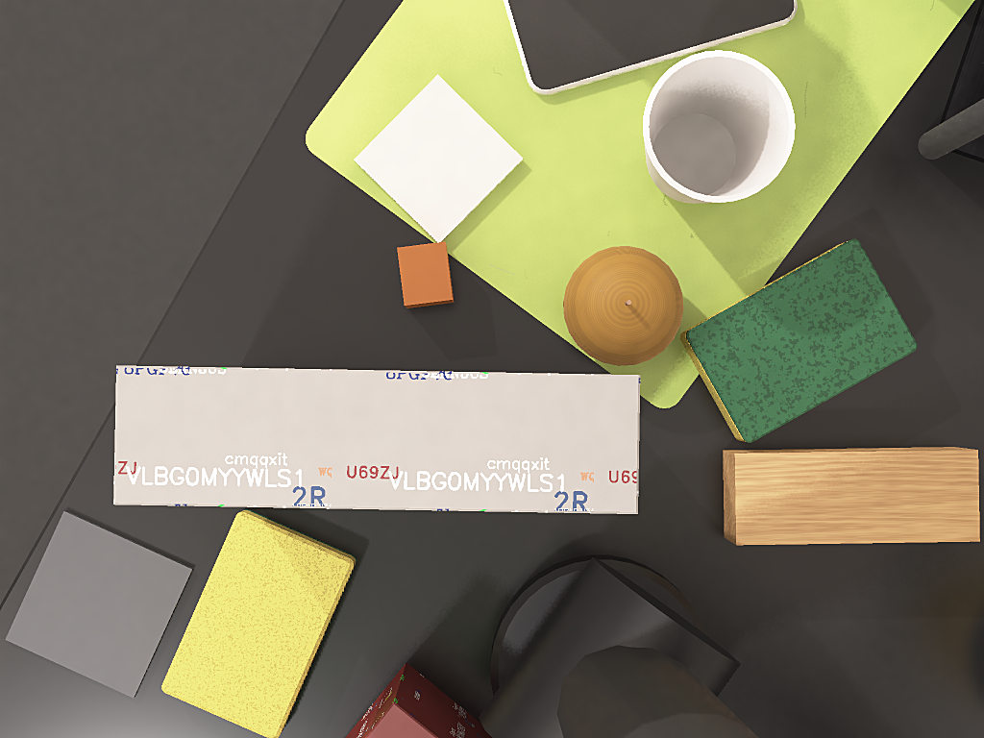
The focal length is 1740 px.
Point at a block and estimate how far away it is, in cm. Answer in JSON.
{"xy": [851, 496], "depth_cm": 91.7}
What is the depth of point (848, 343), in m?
0.927
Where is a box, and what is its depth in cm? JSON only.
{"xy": [377, 439], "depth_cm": 65.5}
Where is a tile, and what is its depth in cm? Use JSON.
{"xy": [99, 603], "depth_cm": 95.9}
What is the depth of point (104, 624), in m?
0.959
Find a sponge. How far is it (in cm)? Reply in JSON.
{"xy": [258, 624], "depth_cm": 93.9}
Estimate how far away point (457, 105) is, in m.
0.958
